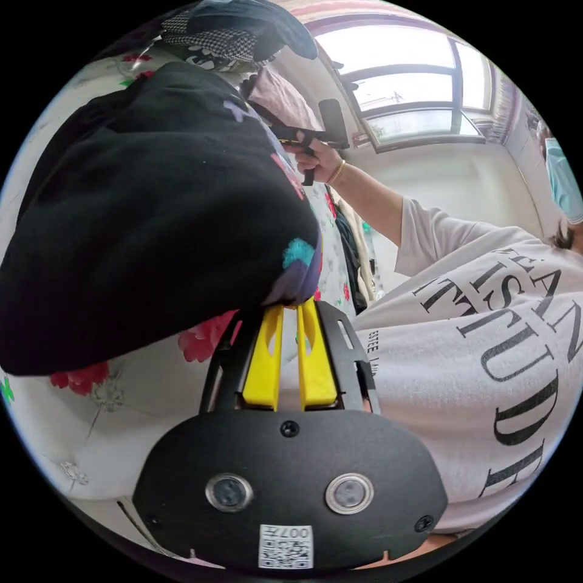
The distance between the lens and point <319, 384> is 66 millimeters.
The distance between the lens and point <347, 391> is 63 millimeters.
The distance between the lens and point <328, 433> is 44 millimeters.
The distance between the lens and point <251, 418> is 48 millimeters.
The distance between the lens and point <340, 386> is 65 millimeters.
The distance between the lens and point <398, 172> is 1635 millimeters.
The distance of point <398, 172> from point <251, 418> is about 2694 millimeters.
The actual distance between point <328, 433> and point <428, 181> is close to 2639 millimeters.
